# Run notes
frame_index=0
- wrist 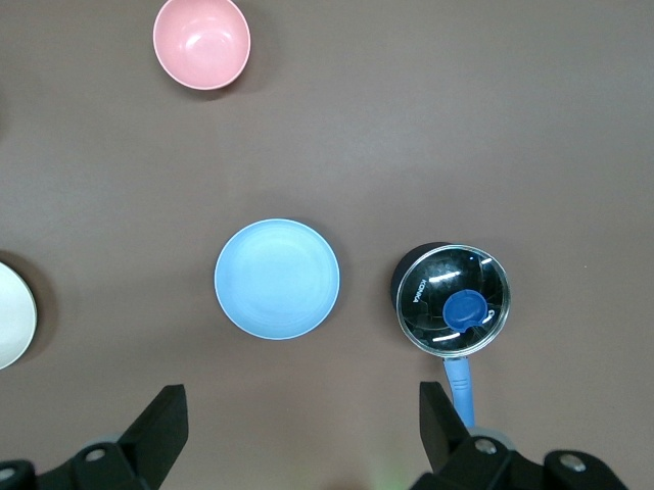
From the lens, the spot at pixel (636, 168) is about 25.4in away.
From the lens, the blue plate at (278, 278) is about 25.7in away.
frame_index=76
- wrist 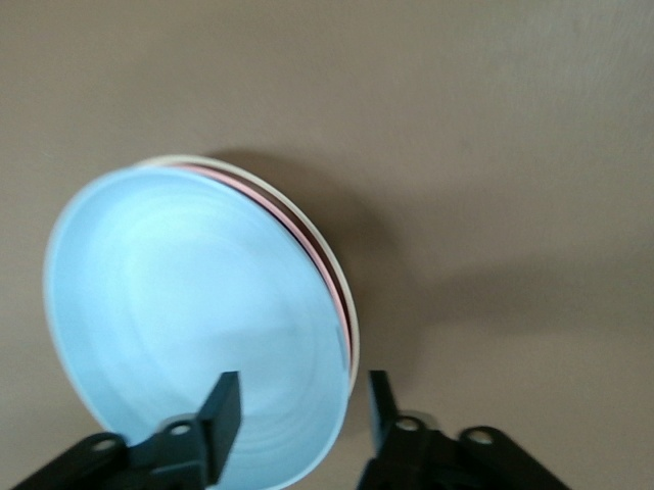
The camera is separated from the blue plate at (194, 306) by 9.7in.
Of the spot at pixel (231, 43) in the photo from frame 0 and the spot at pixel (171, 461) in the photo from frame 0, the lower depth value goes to the spot at pixel (171, 461) in the photo from frame 0.
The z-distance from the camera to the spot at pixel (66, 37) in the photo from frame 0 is 23.4in.
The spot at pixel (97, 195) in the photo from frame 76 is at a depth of 8.2in.
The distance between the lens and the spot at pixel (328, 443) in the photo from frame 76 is 8.3in.
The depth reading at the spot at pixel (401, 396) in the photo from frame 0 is 27.3in.
